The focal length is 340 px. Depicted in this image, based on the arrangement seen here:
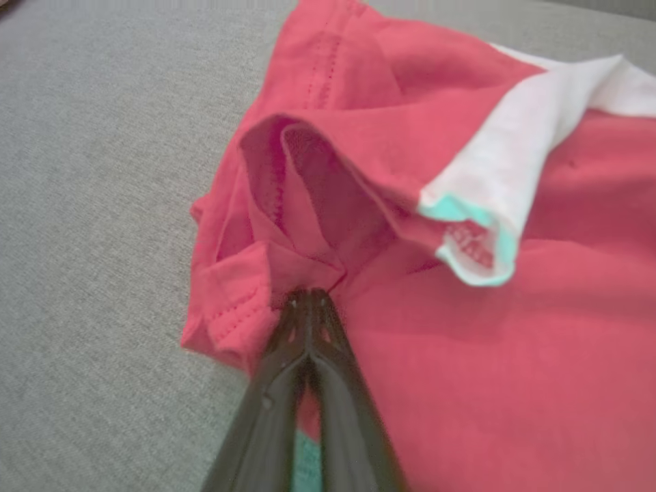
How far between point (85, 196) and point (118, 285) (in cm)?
6.1

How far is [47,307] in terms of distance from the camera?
0.133 meters

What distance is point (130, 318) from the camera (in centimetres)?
12.5

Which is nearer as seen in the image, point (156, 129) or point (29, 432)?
point (29, 432)

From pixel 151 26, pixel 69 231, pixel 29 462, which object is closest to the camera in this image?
pixel 29 462

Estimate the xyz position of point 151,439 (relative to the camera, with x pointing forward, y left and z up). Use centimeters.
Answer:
(10.3, 5.9, -6.5)

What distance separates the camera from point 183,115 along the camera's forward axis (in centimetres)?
18.2

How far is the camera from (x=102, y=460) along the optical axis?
0.333 ft

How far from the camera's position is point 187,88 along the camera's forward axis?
196mm

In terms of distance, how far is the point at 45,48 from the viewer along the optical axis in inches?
10.16

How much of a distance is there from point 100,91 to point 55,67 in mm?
72

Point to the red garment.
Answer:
(549,354)

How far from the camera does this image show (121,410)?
4.26 inches

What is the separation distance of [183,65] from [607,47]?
23.2 centimetres

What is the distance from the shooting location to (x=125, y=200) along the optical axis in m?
0.155

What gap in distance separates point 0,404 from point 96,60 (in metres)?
0.229

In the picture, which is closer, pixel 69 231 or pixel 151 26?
pixel 69 231

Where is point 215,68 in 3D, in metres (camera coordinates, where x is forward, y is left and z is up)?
(0.203, 0.067, 0.106)
